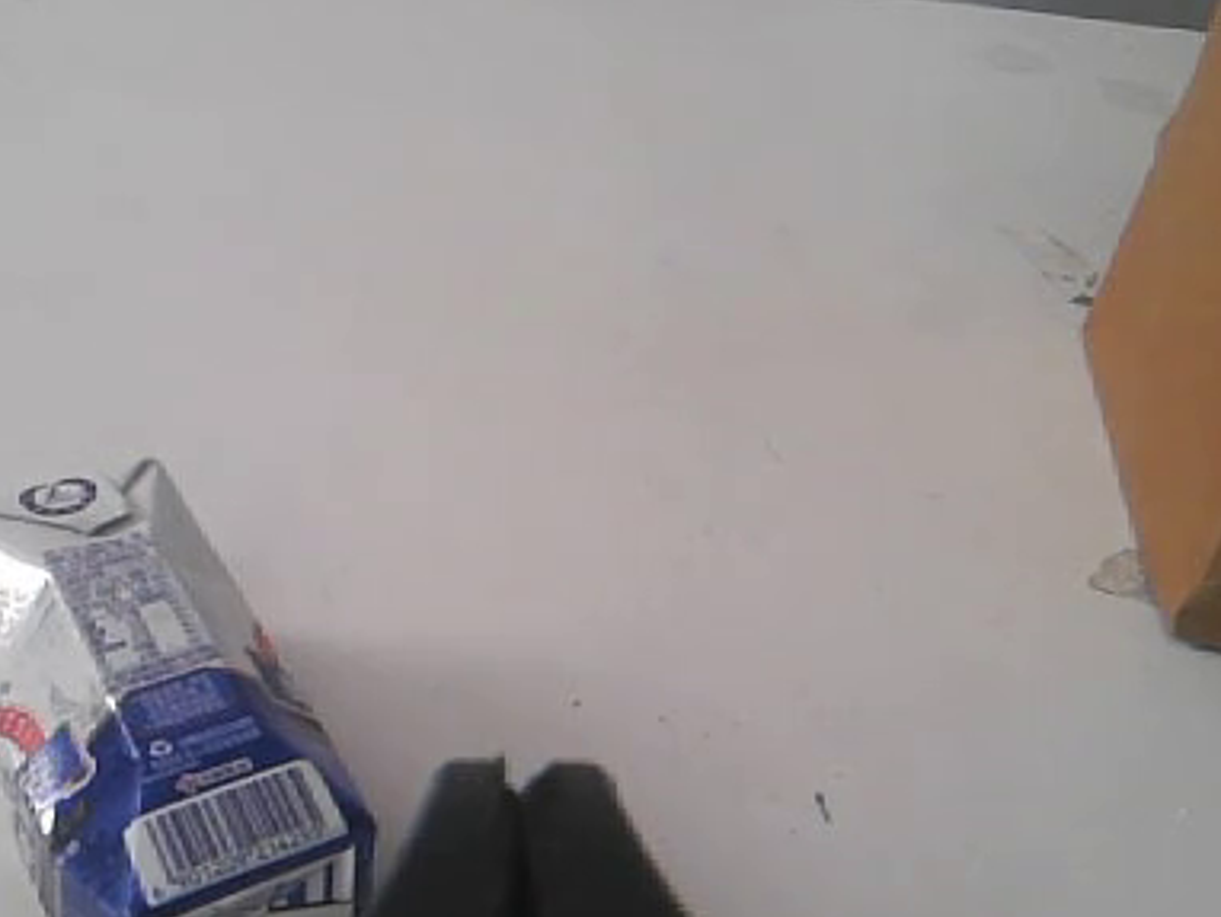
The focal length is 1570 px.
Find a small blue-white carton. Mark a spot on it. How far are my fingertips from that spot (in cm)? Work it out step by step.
Where the fingertips would meet: pixel (524, 876), depth ≈ 12.0 cm
Small blue-white carton: pixel (161, 768), depth ≈ 24.9 cm
Forward = object depth - fingertip depth = 24.9 - 12.0 = 12.9 cm
Right of the fingertips ≈ -5.6 cm
Down from the fingertips ≈ 1.7 cm
Total distance = sqrt(forward^2 + right^2 + down^2) = sqrt(12.9^2 + (-5.6)^2 + 1.7^2) = 14.2 cm
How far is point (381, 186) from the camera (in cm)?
51.9
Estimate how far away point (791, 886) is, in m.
0.31
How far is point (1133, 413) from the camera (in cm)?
43.0
